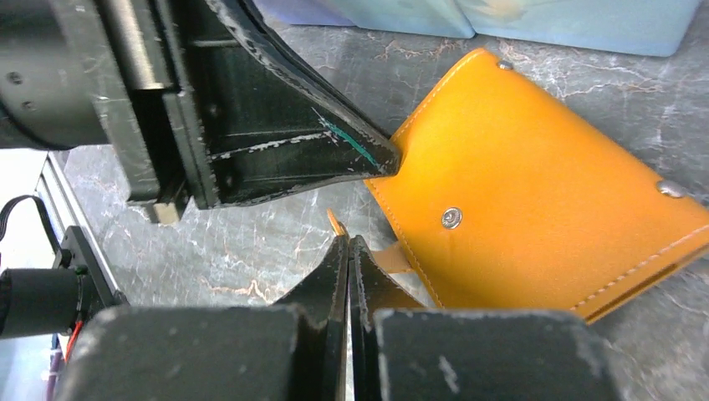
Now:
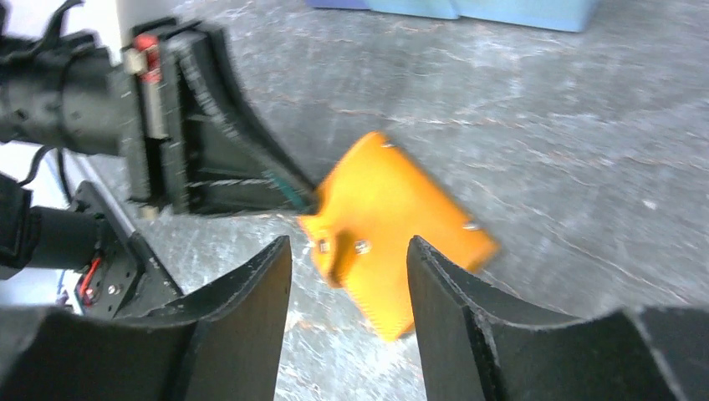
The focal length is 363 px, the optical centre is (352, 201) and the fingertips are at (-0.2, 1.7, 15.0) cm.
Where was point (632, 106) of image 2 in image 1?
out of view
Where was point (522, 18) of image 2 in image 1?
[573, 39]
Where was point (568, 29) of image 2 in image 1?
[651, 53]
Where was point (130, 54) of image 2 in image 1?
out of view
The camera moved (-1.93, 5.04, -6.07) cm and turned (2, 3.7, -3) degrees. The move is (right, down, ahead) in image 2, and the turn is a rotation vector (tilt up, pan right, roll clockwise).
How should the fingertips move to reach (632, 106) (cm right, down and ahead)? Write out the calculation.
Match in image 1: out of view, so can't triangulate
Depth by eye ≈ 17.1 cm
Right of the camera ≈ 13.4 cm
Down from the camera ≈ -4.6 cm
From the fingertips = (right, down, depth) - fingertips = (13.4, -4.6, 17.1) - (-0.2, 1.7, 15.0) = (13.6, -6.3, 2.1) cm
Between the fingers? no
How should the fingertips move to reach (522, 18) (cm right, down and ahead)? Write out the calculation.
Match in image 1: (573, 39)
Lens distortion: small
Without the rotation = (573, 39) rotated by (-2, -3.7, 3) degrees = (547, 70)
Disparity in y = 70 - 18 = 52 px
Pixels from centre = 70 - 201 = -131 px
Depth = (focal length · move down - pixels from centre · move ahead) / disparity = (363 · 5.04 - (-131) · (-6.07)) / 52 = (1829.52 - 795.17) / 52 = 1034.35 / 52 = 19.9 cm
Right of the camera ≈ 9.5 cm
Down from the camera ≈ -10.1 cm
From the fingertips = (right, down, depth) - fingertips = (9.5, -10.1, 19.9) - (-0.2, 1.7, 15.0) = (9.7, -11.8, 4.9) cm
Between the fingers? no
